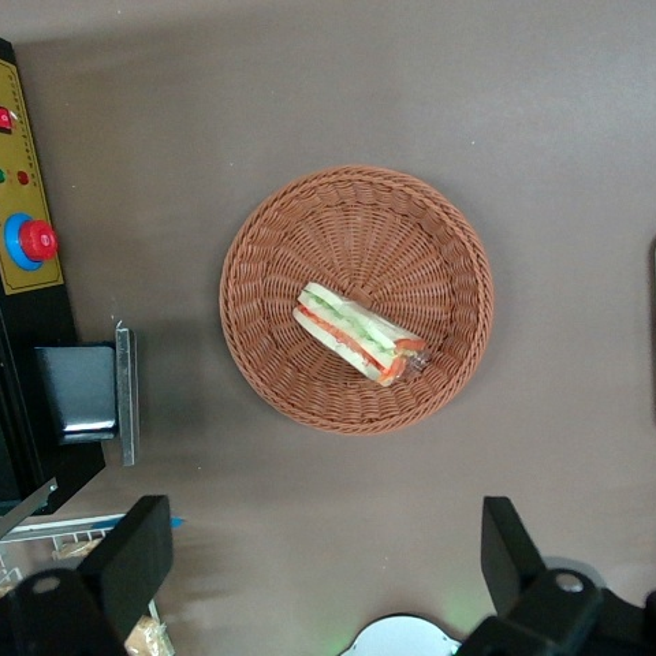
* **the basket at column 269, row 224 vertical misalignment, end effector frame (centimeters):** up 10.1
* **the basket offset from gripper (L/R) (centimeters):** left 9.2
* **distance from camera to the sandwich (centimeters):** 53.5
